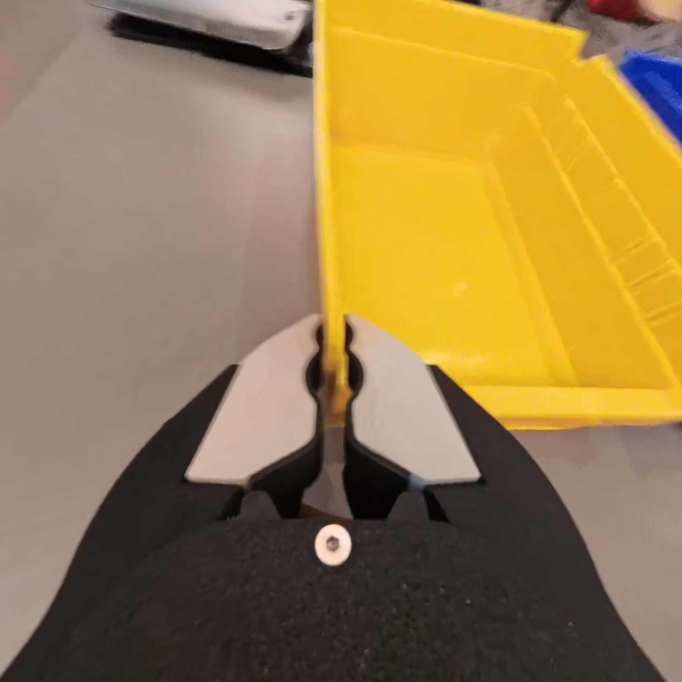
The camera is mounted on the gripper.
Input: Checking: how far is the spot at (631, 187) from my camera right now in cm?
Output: 19.1 cm or so.
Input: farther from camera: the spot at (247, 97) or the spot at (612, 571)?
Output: The spot at (247, 97) is further.
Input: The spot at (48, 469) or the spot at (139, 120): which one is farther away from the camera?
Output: The spot at (139, 120) sits farther back.
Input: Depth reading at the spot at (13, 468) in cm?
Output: Looks like 14.4 cm.
